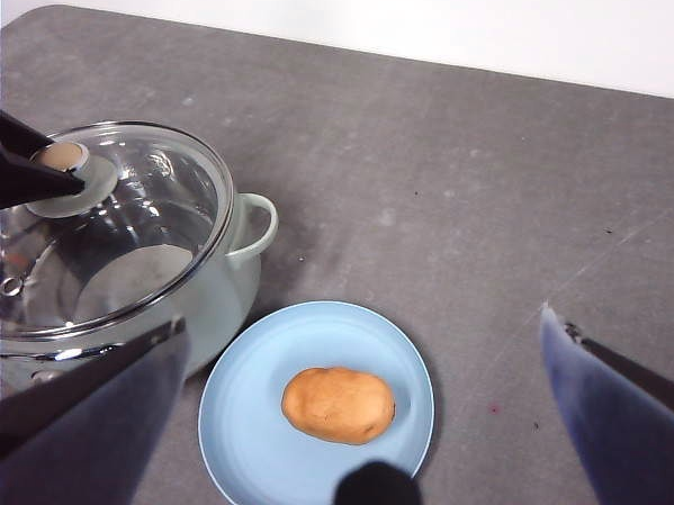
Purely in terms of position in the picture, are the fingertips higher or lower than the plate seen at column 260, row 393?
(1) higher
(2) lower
1

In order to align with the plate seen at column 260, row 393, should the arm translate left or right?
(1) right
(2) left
2

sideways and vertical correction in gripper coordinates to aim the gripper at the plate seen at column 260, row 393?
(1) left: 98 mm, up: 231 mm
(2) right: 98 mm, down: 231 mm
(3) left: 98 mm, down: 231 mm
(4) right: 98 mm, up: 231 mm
3

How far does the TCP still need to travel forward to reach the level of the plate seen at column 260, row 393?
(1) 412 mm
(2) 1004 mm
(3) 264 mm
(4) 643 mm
3

